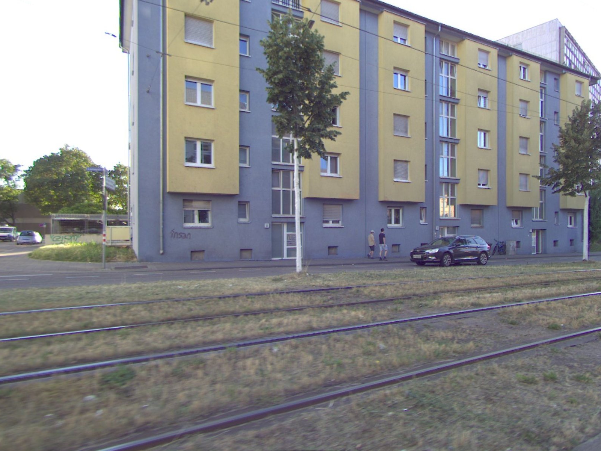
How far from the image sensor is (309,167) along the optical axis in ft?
66.9

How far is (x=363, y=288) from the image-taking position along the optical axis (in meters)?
8.08

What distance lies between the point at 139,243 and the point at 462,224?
2134 cm

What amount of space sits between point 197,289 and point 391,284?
4385 millimetres

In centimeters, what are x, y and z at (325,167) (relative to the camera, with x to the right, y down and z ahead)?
(144, -321, 2116)

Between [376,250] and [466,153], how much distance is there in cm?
1060

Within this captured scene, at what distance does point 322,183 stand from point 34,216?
83410mm

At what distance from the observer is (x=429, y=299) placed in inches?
268

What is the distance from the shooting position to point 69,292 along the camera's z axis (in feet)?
22.6

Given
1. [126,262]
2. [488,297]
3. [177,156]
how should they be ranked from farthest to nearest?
[177,156], [126,262], [488,297]

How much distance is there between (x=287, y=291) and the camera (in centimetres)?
749

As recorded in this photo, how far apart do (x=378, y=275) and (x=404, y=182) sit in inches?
560

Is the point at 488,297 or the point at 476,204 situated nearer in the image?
the point at 488,297

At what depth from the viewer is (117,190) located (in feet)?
153

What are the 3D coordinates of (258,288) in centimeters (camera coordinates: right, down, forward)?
(-87, 127, 774)

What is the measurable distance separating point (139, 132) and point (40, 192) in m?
39.0

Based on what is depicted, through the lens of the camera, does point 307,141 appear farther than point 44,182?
No

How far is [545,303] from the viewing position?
6.48 meters

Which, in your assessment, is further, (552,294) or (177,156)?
(177,156)

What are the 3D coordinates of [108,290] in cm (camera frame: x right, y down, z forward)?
(-372, 121, 729)

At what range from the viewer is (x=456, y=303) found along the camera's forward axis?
6.41 metres

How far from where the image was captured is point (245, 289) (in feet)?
24.7

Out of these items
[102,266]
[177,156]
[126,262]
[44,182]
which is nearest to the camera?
[102,266]
